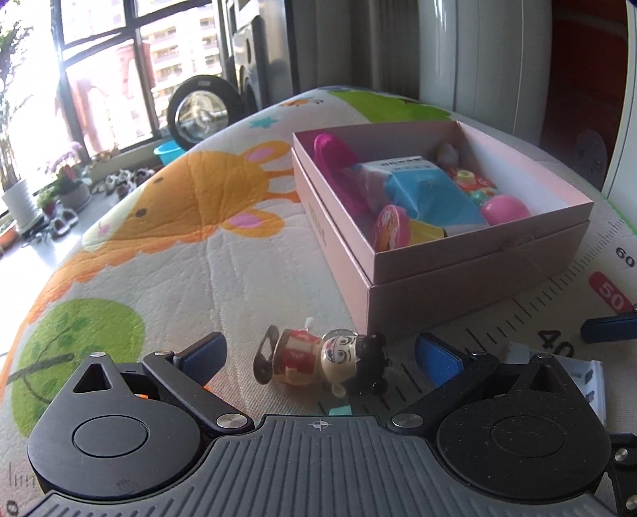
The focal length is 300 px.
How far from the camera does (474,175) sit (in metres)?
0.279

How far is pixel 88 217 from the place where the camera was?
1.532m

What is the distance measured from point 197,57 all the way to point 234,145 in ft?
6.909

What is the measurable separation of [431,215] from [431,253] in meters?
0.080

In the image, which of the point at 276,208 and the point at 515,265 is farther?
the point at 276,208

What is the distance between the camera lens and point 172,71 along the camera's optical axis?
1.734 metres

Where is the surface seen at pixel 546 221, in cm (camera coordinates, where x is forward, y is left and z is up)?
(14.2, -13.8, 2.4)

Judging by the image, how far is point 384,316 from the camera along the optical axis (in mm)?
147

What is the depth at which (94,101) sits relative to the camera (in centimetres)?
162.3

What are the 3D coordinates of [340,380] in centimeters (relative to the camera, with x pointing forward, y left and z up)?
(12.5, -0.9, -5.3)

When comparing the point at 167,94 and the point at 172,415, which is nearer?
the point at 172,415

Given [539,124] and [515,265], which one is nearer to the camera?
[515,265]

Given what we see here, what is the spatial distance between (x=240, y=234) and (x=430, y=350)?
0.195 metres

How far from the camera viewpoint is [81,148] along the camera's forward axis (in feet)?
5.597

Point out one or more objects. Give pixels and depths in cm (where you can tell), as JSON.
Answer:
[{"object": "blue packet", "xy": [430, 191], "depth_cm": 21.0}, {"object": "doll", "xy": [323, 360], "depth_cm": 12.7}, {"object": "grey battery holder", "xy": [589, 378]}, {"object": "mat", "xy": [167, 255], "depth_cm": 24.4}, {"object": "pink box", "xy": [458, 275], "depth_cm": 14.3}, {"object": "pink ball", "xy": [506, 209], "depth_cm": 20.9}]

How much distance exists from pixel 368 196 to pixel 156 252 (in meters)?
0.199

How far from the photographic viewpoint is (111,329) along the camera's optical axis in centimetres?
18.1

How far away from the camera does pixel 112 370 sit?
0.071m
